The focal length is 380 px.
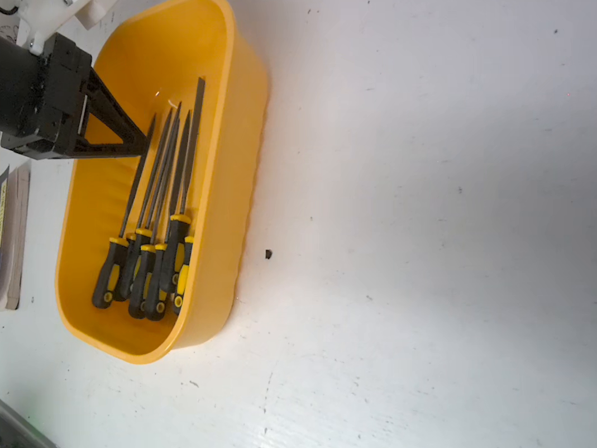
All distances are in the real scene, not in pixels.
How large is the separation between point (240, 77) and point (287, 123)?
0.054 metres

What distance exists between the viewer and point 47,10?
24.6 centimetres

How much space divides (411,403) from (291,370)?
7.2 cm

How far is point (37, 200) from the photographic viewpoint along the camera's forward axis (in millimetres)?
435

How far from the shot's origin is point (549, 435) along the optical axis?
0.627ft

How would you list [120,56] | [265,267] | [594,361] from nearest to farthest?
1. [594,361]
2. [265,267]
3. [120,56]

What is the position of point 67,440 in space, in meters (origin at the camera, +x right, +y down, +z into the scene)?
(-0.236, 0.208, 0.330)

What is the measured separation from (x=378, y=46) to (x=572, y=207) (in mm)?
137

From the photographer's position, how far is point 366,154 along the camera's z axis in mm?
256

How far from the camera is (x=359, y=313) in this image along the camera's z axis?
0.237 m

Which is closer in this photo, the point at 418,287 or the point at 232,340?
the point at 418,287

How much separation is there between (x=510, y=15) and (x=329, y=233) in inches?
5.50

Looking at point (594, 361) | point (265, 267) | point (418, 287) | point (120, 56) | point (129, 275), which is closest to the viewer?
point (594, 361)

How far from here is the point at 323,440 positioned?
22.9cm

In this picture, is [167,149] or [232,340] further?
[167,149]

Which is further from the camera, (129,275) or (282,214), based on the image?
(129,275)

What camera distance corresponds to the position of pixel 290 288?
25.8 cm

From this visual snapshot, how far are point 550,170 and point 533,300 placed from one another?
59mm

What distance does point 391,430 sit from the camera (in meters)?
0.216

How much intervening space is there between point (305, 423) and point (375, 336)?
68 millimetres

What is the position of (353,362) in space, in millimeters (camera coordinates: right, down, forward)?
(31, 78, 232)

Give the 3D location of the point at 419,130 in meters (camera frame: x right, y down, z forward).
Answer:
(0.066, -0.049, 0.245)

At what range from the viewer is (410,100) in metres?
0.251
